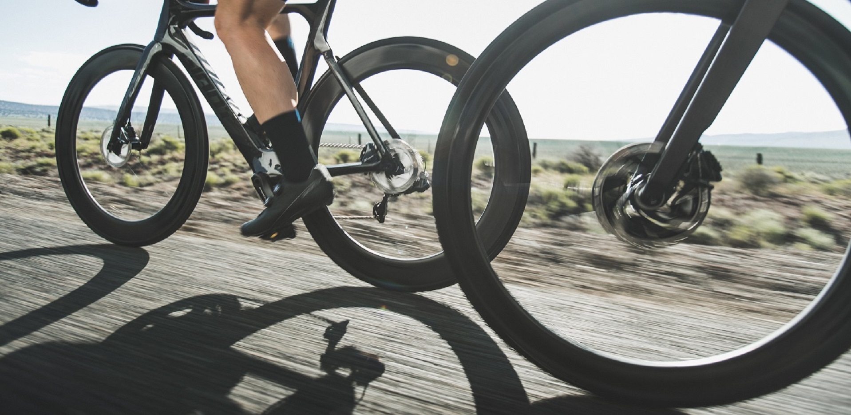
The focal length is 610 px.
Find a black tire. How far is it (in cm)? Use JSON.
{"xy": [502, 179], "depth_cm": 149.9}
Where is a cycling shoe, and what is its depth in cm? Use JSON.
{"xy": [291, 206], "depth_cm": 145.9}
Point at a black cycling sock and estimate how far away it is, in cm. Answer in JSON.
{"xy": [290, 145], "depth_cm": 147.5}
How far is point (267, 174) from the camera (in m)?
1.556
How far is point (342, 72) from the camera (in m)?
1.564
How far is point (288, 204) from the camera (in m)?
1.461
